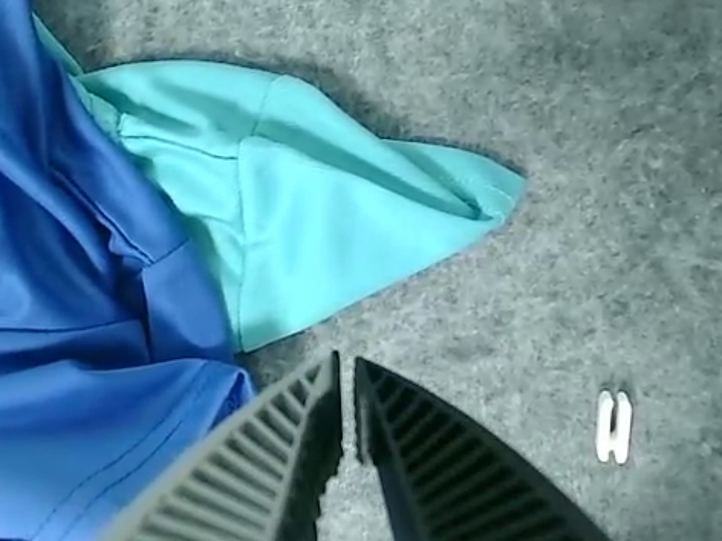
1. Tell me the distance from the camera to the blue shirt near [45, 295]. [cm] Format: JSON
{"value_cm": 19.9}
2. Tell me the distance from the camera to the surface at [650, 372]. [cm] Format: JSON
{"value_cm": 22.2}
3. Tell me the distance from the camera to the surface at [705, 462]. [cm] Format: JSON
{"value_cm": 22.4}
4. Tell me the distance from the camera to the surface at [283, 52]. [cm] Format: JSON
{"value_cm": 22.2}
5. Tell me the distance from the camera to the surface at [146, 274]. [cm] Format: JSON
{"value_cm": 21.4}
